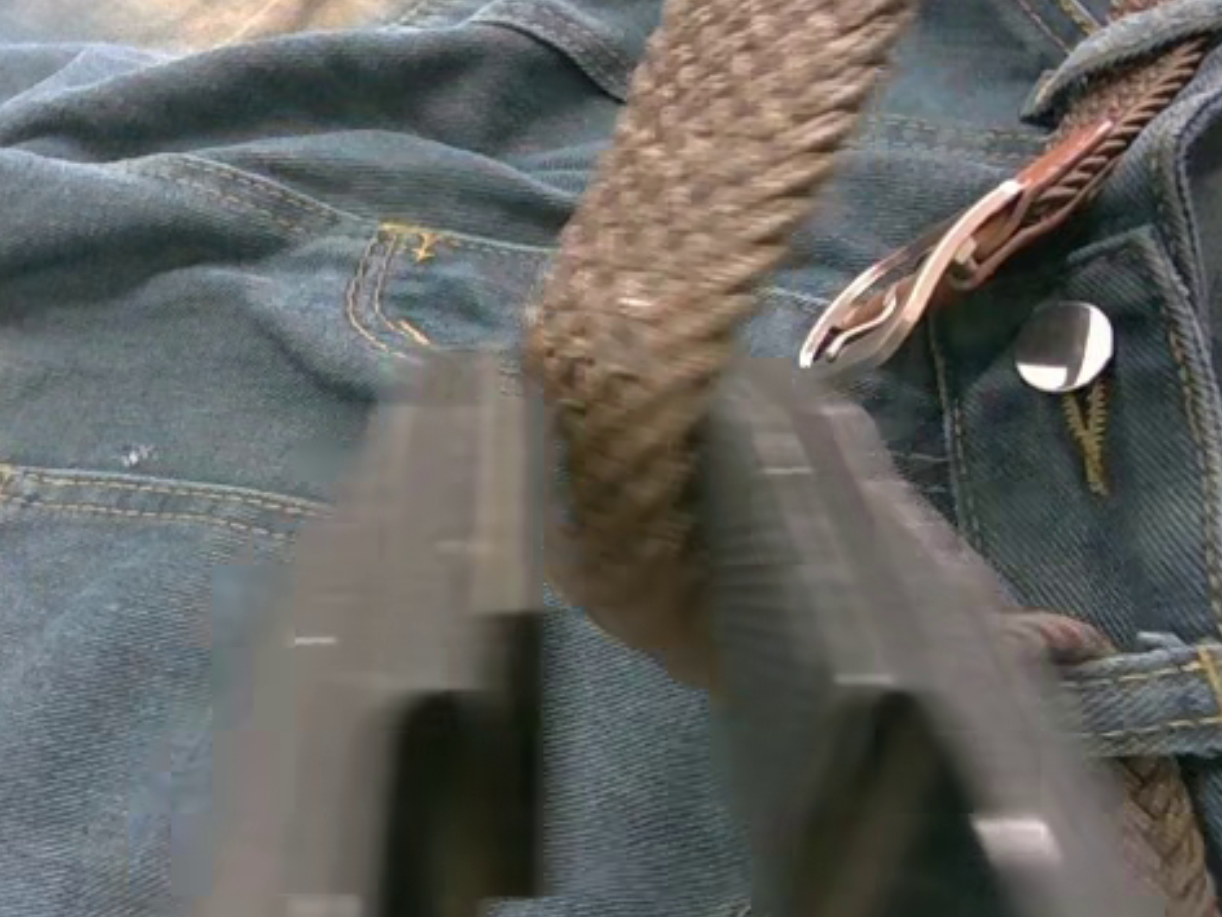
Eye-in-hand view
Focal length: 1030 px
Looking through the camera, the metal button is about 6.9 in away.
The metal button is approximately 0.6 in in width.
